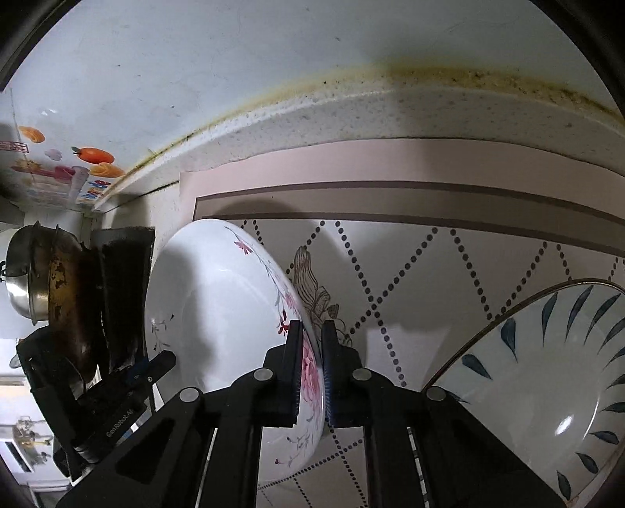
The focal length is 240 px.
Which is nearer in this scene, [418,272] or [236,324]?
[418,272]

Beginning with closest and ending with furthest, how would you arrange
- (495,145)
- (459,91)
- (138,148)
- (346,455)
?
(459,91)
(495,145)
(346,455)
(138,148)

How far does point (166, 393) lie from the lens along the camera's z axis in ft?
0.615

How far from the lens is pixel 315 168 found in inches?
5.65

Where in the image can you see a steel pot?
(20, 281)

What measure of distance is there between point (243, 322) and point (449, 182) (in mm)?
159

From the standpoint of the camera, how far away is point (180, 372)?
0.195 metres

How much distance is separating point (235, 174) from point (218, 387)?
183 millimetres

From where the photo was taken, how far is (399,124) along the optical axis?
4.09 inches

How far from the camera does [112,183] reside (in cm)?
24.2

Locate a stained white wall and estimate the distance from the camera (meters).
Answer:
[274,58], 0.075 meters

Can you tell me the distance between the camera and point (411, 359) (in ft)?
0.364

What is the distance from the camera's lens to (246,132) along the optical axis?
0.131 metres

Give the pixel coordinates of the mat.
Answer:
(391, 273)

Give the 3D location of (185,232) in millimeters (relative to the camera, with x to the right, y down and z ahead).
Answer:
(-99, -25, 169)

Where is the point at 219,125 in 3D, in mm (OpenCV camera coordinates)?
(-61, -91, 131)

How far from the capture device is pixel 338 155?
0.136 metres

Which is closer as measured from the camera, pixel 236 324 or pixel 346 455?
pixel 346 455

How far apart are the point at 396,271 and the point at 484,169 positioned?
74 mm

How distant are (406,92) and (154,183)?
0.913ft
